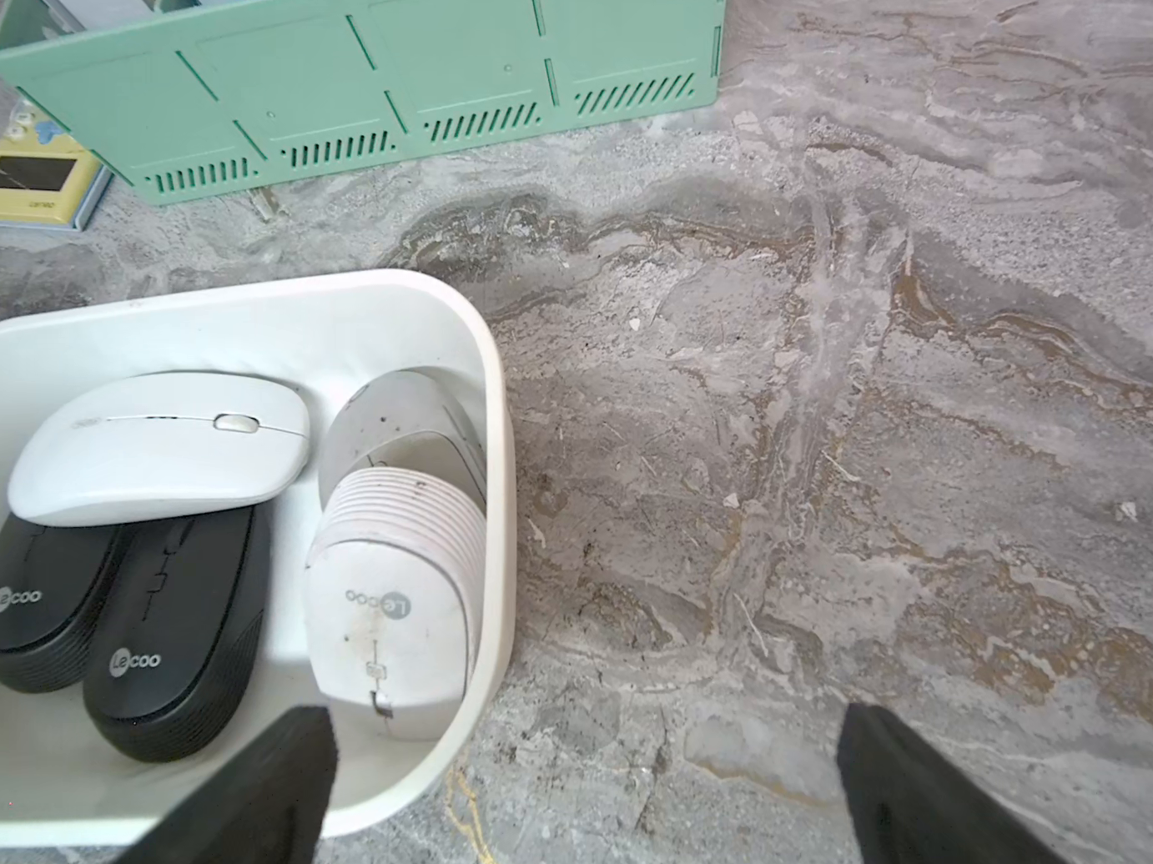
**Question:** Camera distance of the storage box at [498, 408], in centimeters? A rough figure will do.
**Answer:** 18 centimeters

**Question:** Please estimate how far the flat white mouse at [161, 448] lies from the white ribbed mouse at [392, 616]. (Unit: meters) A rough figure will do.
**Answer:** 0.13 meters

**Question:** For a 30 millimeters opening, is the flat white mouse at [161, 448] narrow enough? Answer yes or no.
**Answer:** No

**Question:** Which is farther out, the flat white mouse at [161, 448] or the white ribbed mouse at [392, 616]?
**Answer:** The flat white mouse

